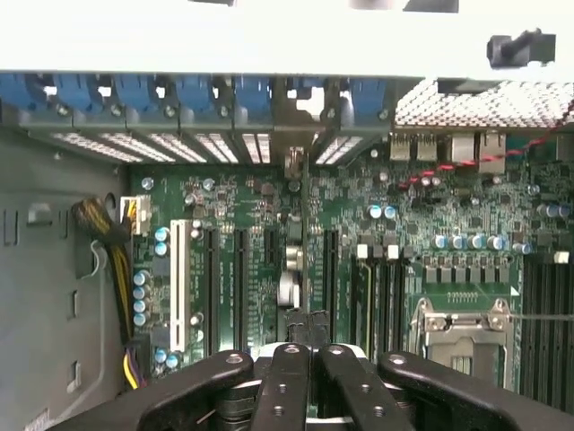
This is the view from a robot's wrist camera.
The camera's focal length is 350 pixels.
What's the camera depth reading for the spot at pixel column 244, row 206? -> 0.241m.
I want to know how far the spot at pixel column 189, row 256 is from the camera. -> 0.238m.
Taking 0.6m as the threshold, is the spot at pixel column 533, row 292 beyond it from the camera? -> No.
